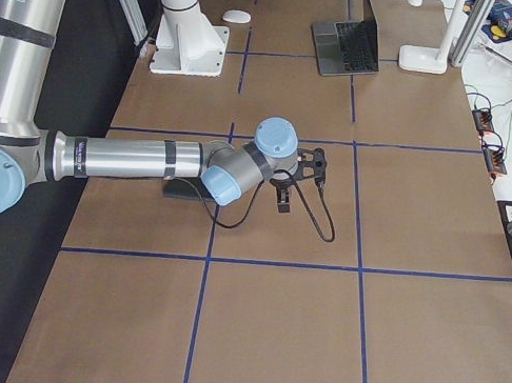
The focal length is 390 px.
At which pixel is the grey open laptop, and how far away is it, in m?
(352, 46), 1.495 m
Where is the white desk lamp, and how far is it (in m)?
(415, 59), 1.434 m
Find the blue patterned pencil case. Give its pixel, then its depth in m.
(506, 22), 1.709 m
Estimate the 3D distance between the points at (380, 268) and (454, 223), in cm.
25.6
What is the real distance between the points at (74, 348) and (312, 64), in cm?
111.7
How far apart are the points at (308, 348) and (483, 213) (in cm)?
61.1
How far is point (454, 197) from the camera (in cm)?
112.3
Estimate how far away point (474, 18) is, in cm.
128.4
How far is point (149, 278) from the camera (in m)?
0.992
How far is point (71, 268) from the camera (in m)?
1.006
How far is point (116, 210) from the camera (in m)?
1.103
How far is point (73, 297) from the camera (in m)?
0.968
